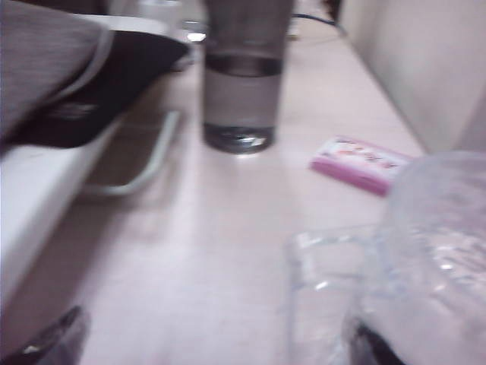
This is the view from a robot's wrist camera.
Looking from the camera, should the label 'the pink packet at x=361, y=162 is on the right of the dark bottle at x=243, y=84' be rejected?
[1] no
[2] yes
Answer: 1
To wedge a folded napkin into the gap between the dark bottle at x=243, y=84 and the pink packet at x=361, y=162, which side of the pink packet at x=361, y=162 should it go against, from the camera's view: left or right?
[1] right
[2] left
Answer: 2
